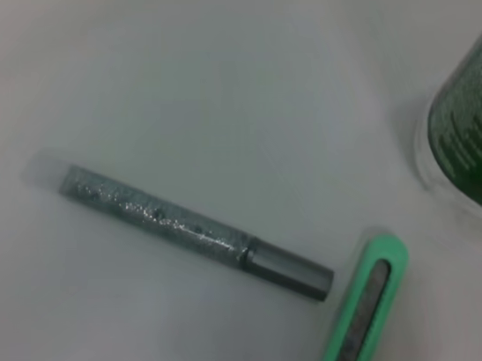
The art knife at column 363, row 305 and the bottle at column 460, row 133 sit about 0.074 metres from each other.
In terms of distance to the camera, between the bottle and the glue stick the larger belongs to the glue stick.
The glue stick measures 0.014 metres across.
